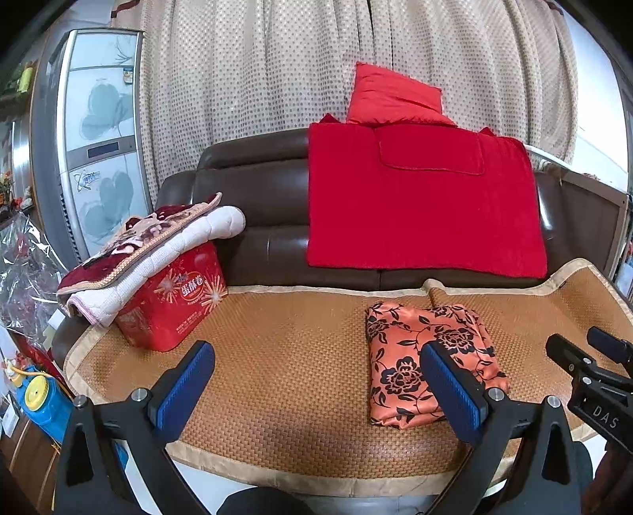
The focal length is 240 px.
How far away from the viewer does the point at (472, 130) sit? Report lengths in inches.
about 32.5 in
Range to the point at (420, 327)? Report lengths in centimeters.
about 42.7 cm
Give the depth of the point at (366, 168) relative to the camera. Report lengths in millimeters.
about 714 mm
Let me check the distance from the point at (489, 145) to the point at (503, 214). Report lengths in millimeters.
about 271 mm
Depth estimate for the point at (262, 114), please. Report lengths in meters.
about 0.894 m
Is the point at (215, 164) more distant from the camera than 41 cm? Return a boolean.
true
